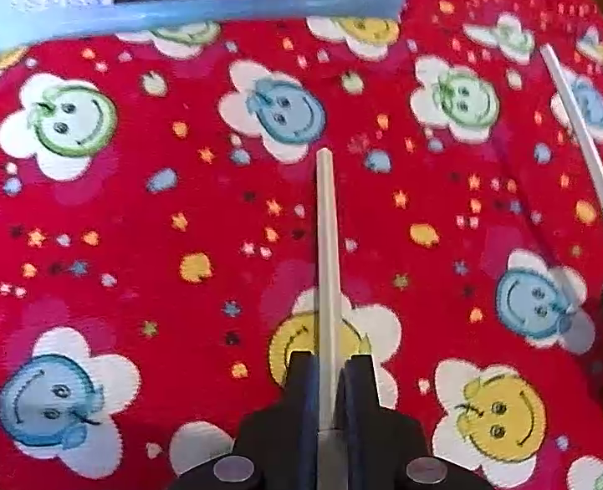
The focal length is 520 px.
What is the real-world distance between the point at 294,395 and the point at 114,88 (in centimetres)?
11.7

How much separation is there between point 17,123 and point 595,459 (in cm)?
21.0

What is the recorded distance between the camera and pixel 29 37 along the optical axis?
167mm

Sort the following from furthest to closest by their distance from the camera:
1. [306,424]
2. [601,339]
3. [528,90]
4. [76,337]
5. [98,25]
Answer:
[528,90], [98,25], [601,339], [76,337], [306,424]

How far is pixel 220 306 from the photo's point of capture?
138mm

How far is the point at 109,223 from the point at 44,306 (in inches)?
1.22

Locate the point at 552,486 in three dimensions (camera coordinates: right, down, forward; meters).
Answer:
(0.072, 0.071, 0.126)

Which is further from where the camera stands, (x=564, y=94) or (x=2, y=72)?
(x=564, y=94)

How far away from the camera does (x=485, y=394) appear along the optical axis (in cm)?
13.8

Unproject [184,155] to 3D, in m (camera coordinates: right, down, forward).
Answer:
(-0.037, -0.028, 0.157)

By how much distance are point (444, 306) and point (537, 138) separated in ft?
0.311

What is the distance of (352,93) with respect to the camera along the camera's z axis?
0.614 feet

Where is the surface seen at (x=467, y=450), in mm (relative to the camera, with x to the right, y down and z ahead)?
(45, 57, 129)

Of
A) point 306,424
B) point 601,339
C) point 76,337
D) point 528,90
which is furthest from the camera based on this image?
point 528,90

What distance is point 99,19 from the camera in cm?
17.1

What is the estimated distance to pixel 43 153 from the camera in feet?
0.477

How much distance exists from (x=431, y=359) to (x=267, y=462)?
7.2 centimetres

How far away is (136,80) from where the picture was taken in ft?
0.532

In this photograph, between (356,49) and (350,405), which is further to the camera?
(356,49)

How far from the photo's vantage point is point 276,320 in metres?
0.139

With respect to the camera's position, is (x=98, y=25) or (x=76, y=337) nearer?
(x=76, y=337)

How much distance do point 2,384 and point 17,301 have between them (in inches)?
0.94

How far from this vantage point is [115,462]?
0.111 meters
